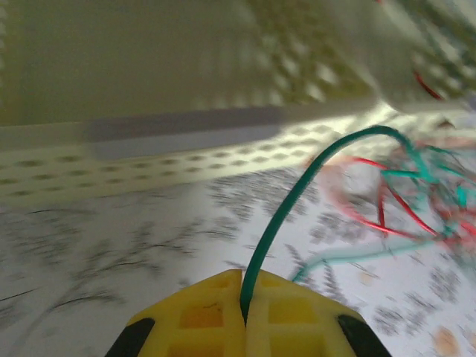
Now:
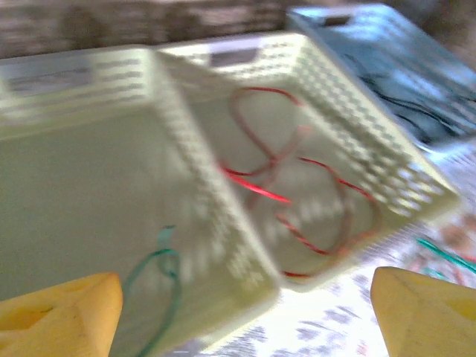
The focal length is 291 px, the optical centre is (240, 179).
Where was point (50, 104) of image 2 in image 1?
out of view
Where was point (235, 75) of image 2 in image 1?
out of view
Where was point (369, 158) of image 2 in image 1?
[458, 58]
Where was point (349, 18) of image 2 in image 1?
out of view
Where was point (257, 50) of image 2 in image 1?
out of view
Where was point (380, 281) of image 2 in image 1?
on the gripper
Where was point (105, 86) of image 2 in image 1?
out of view
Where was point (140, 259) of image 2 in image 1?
[189, 87]
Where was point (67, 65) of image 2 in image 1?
out of view
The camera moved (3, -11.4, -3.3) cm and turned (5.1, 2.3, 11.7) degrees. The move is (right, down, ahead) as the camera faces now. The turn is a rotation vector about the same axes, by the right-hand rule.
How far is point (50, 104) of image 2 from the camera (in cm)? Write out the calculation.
In image 1: out of view, so can't triangulate
Depth: about 30.3 cm
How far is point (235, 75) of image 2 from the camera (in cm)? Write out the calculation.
In image 1: out of view, so can't triangulate
Depth: about 39.2 cm
